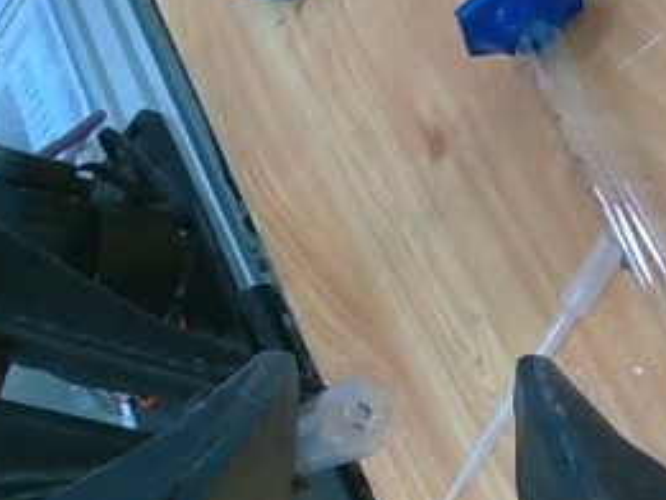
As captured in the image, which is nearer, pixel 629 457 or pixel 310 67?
pixel 629 457

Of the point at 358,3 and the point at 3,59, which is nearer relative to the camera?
the point at 358,3

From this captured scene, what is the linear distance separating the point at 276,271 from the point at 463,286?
0.123 meters

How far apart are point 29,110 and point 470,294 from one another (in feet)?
1.378

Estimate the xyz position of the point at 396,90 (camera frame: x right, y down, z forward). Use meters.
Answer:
(0.031, -0.075, 0.469)

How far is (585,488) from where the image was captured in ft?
0.299

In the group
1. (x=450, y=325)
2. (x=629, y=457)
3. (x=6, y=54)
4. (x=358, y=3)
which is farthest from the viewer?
(x=6, y=54)

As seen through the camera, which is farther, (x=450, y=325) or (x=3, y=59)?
(x=3, y=59)

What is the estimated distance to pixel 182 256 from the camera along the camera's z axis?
0.537 metres

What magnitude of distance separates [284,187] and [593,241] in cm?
18.9

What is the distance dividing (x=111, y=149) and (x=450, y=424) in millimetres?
301

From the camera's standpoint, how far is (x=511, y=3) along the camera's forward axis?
37.4 cm

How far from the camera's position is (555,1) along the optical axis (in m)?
0.382

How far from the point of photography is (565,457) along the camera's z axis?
100mm

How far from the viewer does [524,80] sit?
415 millimetres

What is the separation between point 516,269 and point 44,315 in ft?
0.835

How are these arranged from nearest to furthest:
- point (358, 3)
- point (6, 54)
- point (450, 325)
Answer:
1. point (450, 325)
2. point (358, 3)
3. point (6, 54)

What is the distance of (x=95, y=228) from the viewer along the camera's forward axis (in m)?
0.496

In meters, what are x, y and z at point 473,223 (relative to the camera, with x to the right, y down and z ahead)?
(0.061, -0.012, 0.425)

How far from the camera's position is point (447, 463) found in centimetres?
41.7

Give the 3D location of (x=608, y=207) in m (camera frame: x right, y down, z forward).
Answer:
(0.107, -0.016, 0.377)

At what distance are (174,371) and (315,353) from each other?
29.4 cm

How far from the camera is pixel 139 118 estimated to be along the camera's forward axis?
606 millimetres
